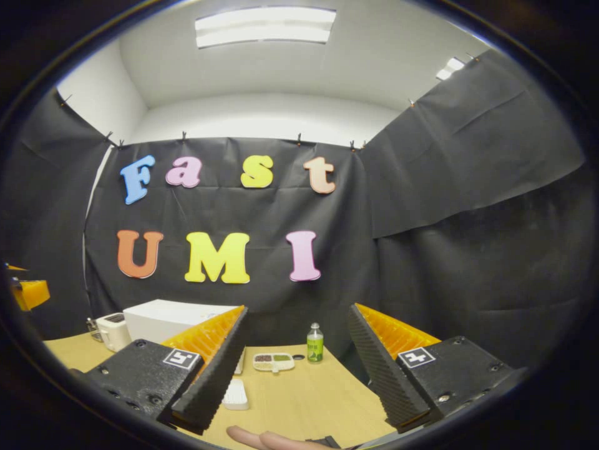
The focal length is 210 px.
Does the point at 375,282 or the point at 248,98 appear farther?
the point at 248,98

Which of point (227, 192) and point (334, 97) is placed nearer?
point (227, 192)

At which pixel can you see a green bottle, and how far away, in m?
(315, 343), 0.625 m

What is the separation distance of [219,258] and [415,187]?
1.073 m

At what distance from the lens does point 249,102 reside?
184.0 cm

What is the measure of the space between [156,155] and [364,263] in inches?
60.49

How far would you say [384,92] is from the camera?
2.014 m

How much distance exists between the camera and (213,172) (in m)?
1.123

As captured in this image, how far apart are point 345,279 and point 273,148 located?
1.043 meters

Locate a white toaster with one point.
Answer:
(113,330)

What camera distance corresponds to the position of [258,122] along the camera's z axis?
68.15 inches

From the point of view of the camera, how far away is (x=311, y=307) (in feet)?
3.279

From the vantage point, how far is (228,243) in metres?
1.024

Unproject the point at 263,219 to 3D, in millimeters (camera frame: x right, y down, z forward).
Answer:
(-201, -34, 1109)

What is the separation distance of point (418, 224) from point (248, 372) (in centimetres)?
98.7

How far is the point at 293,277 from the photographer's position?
1015mm

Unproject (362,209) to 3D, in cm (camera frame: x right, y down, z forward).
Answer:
(38.2, -10.6, 117.2)

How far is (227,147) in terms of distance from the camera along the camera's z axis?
3.896 ft
